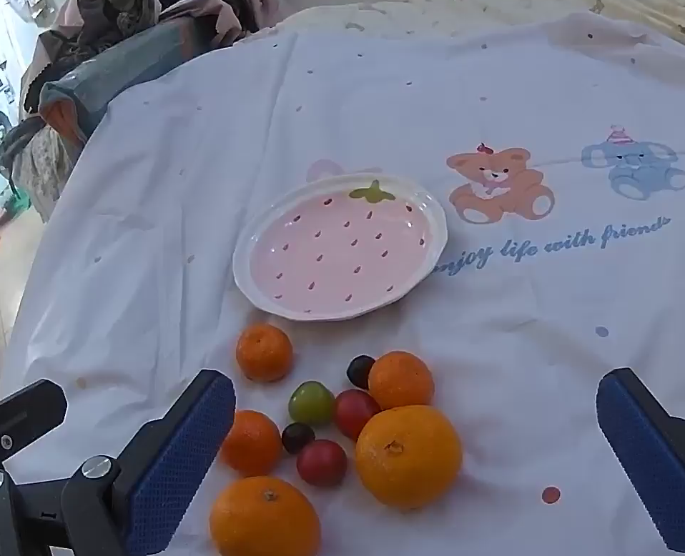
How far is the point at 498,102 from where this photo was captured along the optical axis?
0.545m

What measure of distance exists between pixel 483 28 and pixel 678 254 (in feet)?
2.406

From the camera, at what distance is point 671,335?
253 millimetres

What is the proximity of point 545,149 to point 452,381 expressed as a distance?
312mm

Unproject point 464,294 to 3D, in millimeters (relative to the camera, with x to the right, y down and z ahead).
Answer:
(96, 13, 342)

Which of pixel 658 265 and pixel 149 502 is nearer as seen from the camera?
pixel 149 502

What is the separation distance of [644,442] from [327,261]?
36.0cm

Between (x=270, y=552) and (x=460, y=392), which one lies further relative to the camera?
(x=460, y=392)

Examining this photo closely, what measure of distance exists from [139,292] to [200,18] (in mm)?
794

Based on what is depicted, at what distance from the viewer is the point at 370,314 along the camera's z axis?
1.166ft

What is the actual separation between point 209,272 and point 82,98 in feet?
1.126

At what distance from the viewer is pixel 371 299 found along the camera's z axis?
0.368 metres

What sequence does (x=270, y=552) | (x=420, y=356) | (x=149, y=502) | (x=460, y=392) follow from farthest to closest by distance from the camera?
(x=420, y=356)
(x=460, y=392)
(x=270, y=552)
(x=149, y=502)

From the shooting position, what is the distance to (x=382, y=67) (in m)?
0.708

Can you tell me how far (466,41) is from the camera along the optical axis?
75.1cm

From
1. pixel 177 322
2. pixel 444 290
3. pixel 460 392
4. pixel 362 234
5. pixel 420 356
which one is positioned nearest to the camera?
pixel 460 392

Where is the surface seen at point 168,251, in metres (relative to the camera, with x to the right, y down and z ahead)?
(-0.190, -0.026, 0.453)

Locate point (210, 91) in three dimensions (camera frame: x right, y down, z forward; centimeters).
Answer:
(-24.4, -32.2, 71.0)

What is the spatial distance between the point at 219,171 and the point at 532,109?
421 mm

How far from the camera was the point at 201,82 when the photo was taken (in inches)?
28.29

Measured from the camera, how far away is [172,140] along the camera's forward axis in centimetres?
59.9

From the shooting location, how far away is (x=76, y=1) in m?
0.717

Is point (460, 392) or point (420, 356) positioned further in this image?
point (420, 356)
